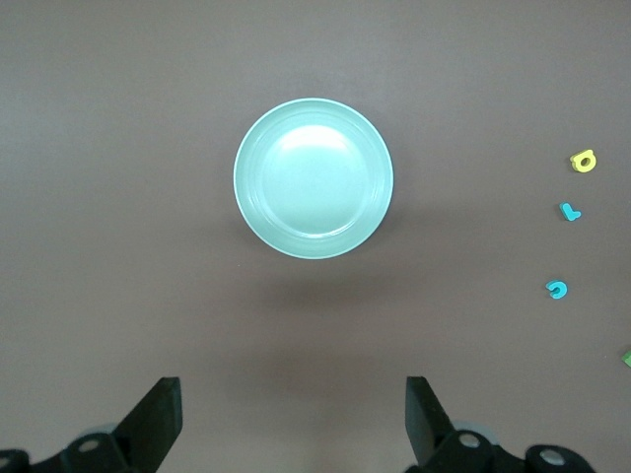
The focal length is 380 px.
- what is distance between the surface at column 499, row 416 and the surface at column 240, row 86
Give it in inches.
= 23.3
- Identify the one closer to the camera: the surface at column 499, row 416 or the surface at column 379, row 222.
= surface at column 379, row 222
- How much distance separates the camera from the surface at column 82, row 255 in inches?
= 21.1
- Depth estimate for the surface at column 550, row 318, please. Give it in inches.
= 20.7
